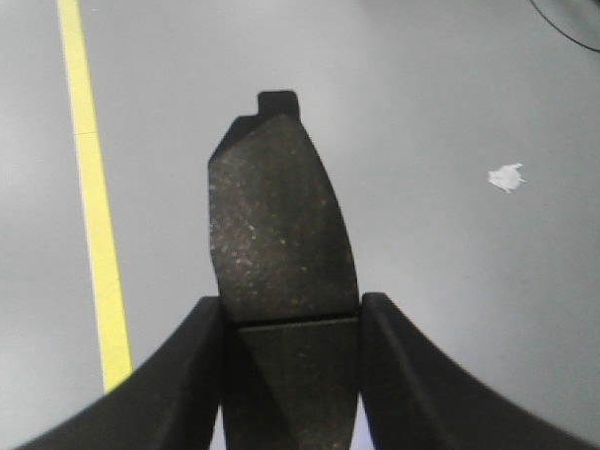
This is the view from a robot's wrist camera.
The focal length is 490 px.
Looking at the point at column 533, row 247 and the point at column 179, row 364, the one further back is the point at column 533, row 247.
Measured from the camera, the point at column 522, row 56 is 1.74 m away.
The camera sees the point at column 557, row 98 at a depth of 1.66 m.
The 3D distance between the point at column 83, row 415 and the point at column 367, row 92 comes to 1.52 m.
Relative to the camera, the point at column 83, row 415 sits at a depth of 0.07 m.
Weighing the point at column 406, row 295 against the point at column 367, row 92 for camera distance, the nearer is the point at column 406, row 295.
